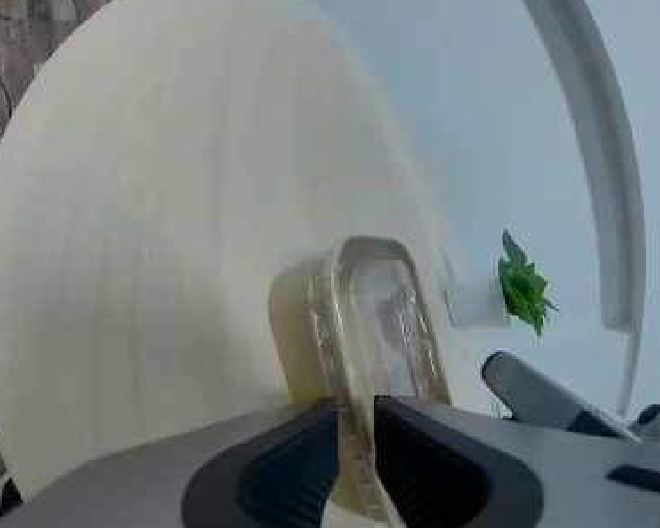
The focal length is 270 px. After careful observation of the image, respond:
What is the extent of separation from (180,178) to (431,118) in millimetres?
1133

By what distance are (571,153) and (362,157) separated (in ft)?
3.533

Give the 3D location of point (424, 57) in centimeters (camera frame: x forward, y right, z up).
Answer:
(87.8, 36.1, 82.6)

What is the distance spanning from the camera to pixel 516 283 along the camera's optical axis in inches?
14.51

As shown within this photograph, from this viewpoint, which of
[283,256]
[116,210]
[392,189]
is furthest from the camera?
[392,189]

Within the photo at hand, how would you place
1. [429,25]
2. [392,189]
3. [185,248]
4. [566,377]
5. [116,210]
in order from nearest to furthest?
[116,210] < [185,248] < [392,189] < [429,25] < [566,377]

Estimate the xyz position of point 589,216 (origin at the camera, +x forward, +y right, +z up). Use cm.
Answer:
(83.4, 108.4, 21.1)

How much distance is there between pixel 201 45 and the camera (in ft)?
0.445

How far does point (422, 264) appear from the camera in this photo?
39.0cm

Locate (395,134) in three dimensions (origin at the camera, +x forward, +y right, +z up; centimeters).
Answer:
(49.6, 12.8, 26.1)

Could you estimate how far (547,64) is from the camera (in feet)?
2.266

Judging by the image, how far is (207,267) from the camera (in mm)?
112

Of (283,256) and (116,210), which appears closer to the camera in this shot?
(116,210)

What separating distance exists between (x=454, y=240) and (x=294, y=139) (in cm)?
64.6

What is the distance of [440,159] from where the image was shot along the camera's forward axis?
1.031 metres

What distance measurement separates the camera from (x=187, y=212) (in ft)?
0.363

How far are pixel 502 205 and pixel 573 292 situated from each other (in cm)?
56.7

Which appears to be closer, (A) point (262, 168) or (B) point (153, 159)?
(B) point (153, 159)

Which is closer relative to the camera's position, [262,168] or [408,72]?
[262,168]

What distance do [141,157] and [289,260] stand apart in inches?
3.61

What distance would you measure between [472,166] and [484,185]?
0.322 feet

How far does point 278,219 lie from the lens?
6.21 inches

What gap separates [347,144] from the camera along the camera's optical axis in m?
0.277
